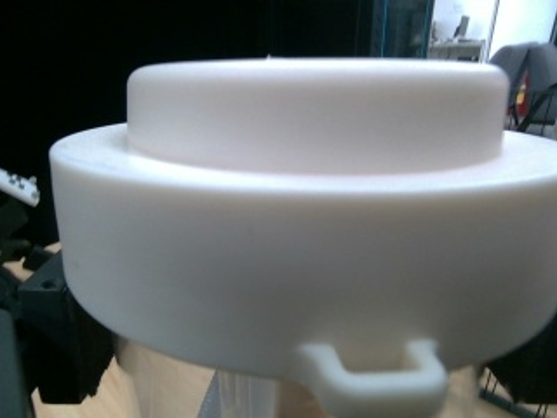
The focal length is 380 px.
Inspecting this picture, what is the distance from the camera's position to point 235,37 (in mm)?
1437

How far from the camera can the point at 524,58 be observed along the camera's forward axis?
3149mm

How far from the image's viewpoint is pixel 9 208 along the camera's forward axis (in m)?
0.264

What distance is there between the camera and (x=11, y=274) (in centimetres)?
26.0

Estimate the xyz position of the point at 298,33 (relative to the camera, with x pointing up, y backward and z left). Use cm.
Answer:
(67.7, -146.6, -7.5)

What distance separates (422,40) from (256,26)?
855mm

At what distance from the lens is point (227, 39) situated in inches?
55.49

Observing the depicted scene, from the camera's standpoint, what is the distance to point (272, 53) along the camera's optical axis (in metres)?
1.505

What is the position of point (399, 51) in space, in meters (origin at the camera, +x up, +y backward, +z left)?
(0.693, -1.694, -0.528)

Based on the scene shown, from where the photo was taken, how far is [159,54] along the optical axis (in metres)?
1.193

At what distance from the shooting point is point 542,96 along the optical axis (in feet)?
10.528

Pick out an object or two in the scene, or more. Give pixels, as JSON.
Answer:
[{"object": "lid", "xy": [315, 218]}]
